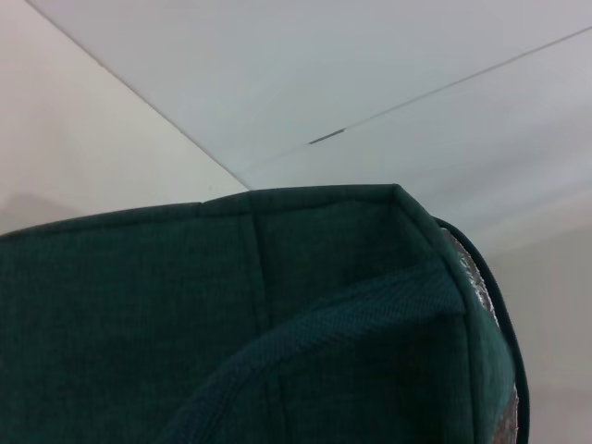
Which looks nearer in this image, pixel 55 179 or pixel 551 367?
pixel 55 179

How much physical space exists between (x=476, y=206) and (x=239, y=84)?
664 mm

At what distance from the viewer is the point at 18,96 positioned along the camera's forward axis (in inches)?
13.13

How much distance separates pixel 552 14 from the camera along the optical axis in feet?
1.705

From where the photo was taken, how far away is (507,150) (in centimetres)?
81.4

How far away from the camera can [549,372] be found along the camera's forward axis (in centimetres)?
144.2

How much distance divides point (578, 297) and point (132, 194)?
133.8 cm

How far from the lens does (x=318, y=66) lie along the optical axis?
19.97 inches

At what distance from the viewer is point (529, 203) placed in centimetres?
110.4

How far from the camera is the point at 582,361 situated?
4.688 feet

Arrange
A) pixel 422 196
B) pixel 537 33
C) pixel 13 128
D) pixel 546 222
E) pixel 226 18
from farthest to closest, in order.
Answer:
pixel 546 222 → pixel 422 196 → pixel 537 33 → pixel 226 18 → pixel 13 128

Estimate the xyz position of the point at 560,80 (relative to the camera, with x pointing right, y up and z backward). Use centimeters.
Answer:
(30.8, 16.4, -65.0)

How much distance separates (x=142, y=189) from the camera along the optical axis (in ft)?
1.470

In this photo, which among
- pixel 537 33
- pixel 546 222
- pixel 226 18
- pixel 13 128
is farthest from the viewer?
pixel 546 222

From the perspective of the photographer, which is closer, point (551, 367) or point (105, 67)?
point (105, 67)

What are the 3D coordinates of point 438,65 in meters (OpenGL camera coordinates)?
(0.146, 0.156, -0.555)

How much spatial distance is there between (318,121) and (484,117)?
227 millimetres

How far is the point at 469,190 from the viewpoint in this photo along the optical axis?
93.6cm

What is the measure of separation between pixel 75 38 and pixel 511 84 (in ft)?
1.495

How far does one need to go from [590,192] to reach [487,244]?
10.55 inches

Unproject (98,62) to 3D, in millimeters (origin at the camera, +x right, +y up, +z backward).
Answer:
(-148, 125, -439)

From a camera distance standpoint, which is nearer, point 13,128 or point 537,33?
point 13,128

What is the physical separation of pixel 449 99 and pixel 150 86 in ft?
1.082
